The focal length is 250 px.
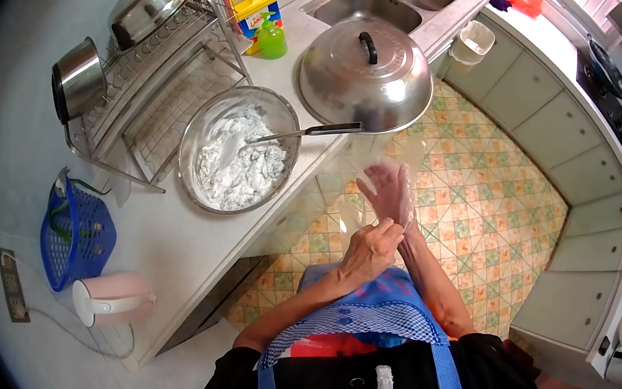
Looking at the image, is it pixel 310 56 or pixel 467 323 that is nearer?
pixel 467 323

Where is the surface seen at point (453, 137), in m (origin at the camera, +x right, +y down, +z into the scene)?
(0.925, -0.370, 1.398)

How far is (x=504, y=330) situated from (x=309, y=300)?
1660 mm

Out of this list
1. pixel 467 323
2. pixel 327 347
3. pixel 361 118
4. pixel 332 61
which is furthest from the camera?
pixel 361 118

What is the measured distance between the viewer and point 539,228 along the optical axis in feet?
3.84

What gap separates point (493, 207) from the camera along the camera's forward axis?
4.137 ft

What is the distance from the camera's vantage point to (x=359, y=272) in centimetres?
34.2

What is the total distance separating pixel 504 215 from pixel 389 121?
1232 mm

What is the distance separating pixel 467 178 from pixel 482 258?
0.53 metres

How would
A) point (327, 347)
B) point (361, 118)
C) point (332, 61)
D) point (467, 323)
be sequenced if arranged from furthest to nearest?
point (361, 118) > point (332, 61) > point (467, 323) > point (327, 347)

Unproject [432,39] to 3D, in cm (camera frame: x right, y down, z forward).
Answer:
(40.2, -52.8, 64.9)

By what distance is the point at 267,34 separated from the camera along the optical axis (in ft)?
2.03

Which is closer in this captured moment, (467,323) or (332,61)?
(467,323)

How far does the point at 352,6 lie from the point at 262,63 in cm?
57.5

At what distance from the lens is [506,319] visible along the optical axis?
1.11 m

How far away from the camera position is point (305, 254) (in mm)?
1356

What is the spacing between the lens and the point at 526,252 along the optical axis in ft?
3.84

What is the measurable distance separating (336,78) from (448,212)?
114.3 centimetres

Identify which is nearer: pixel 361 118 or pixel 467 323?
pixel 467 323

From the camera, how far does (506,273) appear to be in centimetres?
117.7

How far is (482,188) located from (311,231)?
1123mm

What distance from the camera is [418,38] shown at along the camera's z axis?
66.1 cm

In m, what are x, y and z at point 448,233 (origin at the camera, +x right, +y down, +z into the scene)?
(0.799, 0.243, 1.284)
